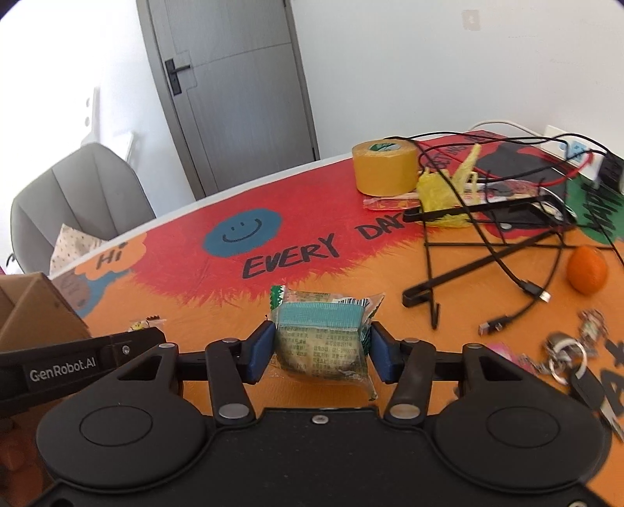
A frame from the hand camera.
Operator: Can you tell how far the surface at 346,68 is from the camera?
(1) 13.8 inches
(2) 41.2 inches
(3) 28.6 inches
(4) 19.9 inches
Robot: (2)
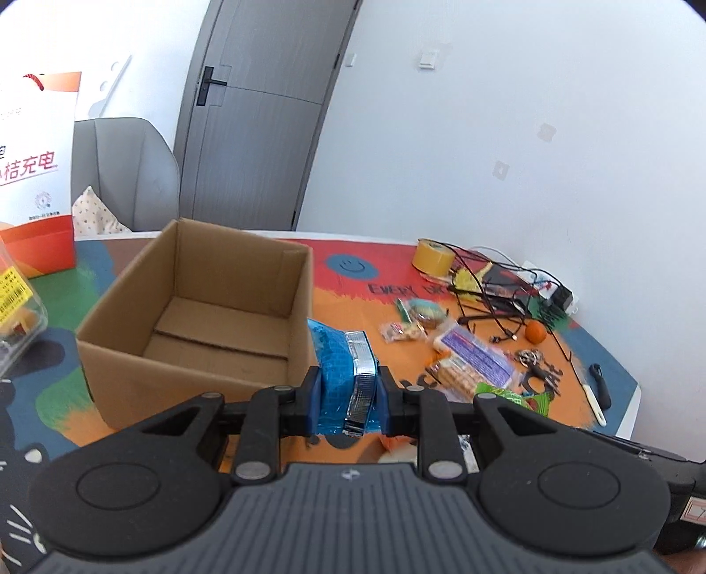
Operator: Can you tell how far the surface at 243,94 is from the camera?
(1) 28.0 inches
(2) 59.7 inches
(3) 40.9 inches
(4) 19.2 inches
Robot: (2)
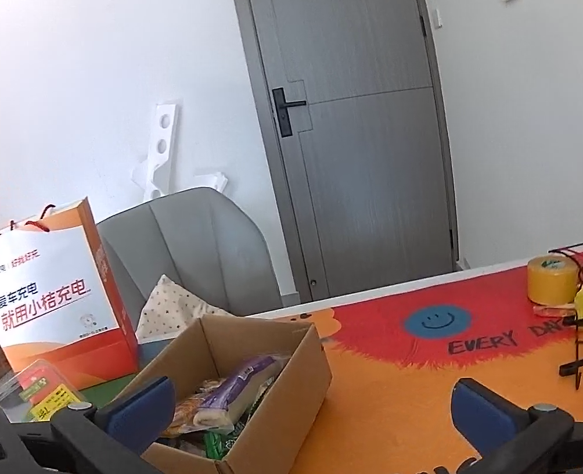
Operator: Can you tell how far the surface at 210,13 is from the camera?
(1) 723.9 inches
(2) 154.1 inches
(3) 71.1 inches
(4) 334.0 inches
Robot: (3)
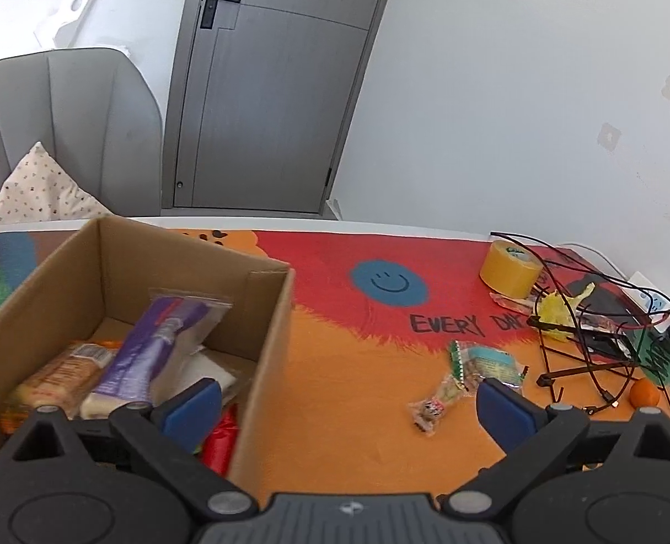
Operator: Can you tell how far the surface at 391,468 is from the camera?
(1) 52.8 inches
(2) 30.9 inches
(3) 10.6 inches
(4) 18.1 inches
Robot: (3)
